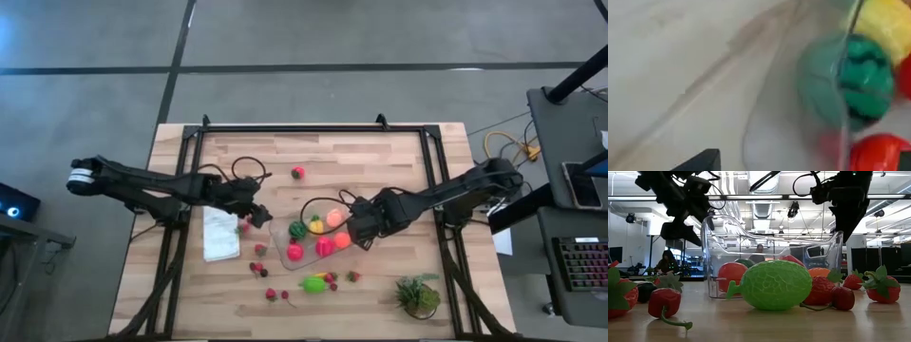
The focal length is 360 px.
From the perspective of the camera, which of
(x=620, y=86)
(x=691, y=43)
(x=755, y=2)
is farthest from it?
(x=755, y=2)

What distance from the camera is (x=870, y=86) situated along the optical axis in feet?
0.668

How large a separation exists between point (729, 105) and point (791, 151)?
0.054m

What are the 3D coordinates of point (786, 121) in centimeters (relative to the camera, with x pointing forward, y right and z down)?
(24.3, 1.8, 2.4)

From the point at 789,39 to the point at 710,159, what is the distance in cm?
16.8

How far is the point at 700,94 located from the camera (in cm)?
21.7

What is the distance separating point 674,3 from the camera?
0.216 meters

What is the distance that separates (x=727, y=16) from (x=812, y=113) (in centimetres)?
8.6

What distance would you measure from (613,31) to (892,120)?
0.713ft

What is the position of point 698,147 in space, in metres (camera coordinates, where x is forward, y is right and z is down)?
(0.212, -0.035, 0.036)

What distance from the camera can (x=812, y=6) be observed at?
0.266 metres

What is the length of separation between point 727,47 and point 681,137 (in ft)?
0.205

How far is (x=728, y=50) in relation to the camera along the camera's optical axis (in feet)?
0.750

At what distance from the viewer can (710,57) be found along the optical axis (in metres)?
0.223

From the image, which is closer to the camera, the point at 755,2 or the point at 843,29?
the point at 755,2

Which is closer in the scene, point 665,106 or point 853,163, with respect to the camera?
point 665,106

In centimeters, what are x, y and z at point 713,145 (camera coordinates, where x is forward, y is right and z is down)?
(21.7, -2.7, 3.6)

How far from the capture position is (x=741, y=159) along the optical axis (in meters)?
0.224

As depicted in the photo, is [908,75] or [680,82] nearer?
[680,82]

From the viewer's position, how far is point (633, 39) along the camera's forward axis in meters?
0.203

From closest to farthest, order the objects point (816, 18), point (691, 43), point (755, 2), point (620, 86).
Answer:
1. point (620, 86)
2. point (691, 43)
3. point (755, 2)
4. point (816, 18)

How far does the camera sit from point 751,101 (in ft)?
0.763

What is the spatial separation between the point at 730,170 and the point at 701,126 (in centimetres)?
3.2
